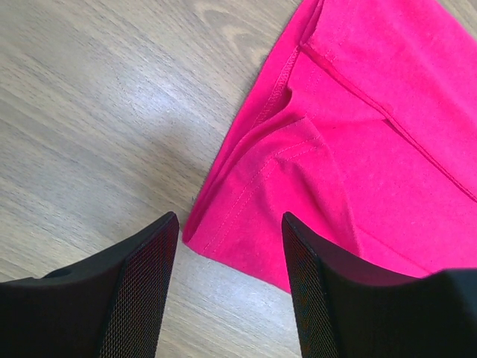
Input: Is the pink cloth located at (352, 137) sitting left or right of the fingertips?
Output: right
